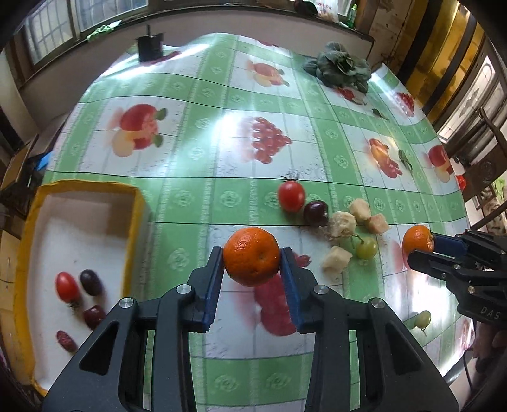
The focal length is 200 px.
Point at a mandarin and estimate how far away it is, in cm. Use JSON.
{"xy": [250, 252], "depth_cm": 10.4}
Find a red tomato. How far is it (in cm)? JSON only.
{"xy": [291, 195], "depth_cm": 19.7}
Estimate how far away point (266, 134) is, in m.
0.27
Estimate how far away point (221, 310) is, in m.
0.16
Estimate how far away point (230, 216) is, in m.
0.21
